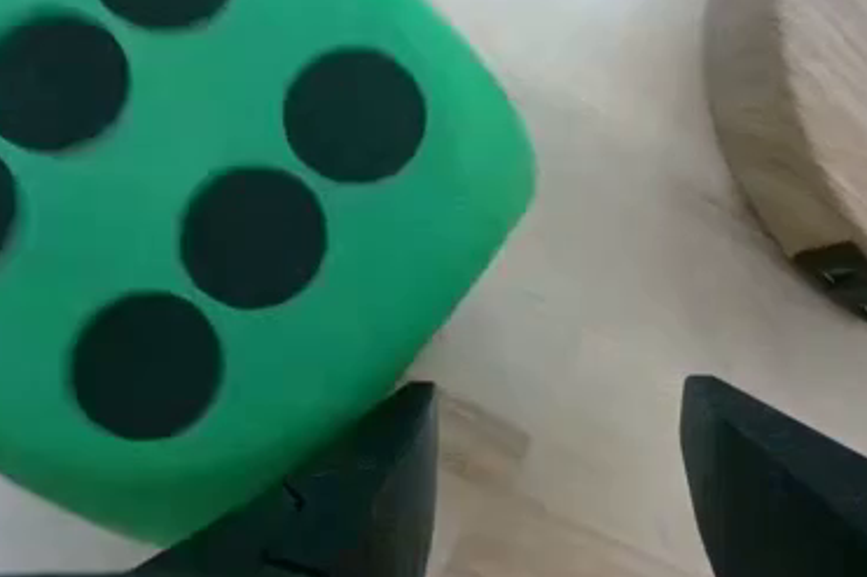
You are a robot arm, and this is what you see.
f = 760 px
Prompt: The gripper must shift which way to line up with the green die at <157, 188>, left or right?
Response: left

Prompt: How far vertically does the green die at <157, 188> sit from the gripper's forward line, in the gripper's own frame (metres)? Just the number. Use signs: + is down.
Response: -0.036

